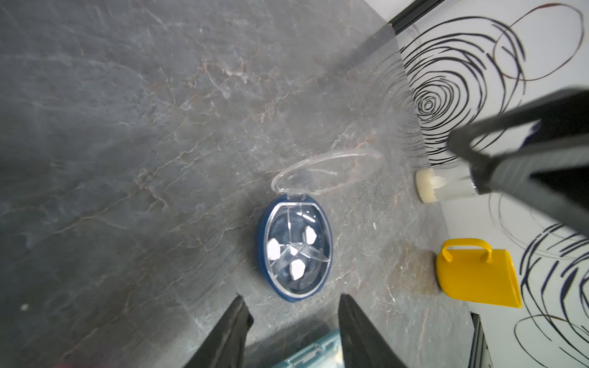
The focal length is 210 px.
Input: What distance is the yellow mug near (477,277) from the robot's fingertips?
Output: Close to 38.8 cm.
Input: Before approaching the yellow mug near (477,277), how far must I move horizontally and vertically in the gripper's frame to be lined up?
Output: The gripper should go 29.8 cm to the right and 18.3 cm down.
